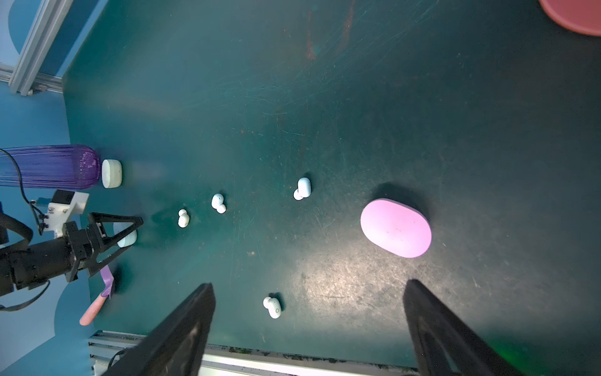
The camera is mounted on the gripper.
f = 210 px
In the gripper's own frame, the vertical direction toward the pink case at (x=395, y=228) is down.
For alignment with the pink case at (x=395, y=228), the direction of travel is right.
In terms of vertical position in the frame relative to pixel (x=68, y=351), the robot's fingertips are further up.
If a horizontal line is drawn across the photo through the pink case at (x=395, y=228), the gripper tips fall below it.
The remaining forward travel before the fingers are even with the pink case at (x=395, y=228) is 0.08 m.
